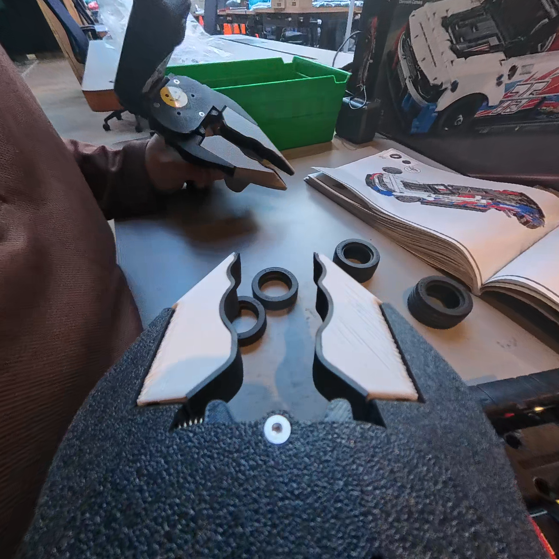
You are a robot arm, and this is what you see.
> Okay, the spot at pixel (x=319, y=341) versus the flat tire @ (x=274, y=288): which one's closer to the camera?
spot at pixel (x=319, y=341)
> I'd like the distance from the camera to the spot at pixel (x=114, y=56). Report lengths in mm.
683
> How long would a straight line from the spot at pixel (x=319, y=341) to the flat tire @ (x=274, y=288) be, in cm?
15.2
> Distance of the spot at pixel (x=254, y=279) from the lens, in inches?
8.6
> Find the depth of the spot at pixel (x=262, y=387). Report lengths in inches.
6.7
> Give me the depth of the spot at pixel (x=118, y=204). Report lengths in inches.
11.6
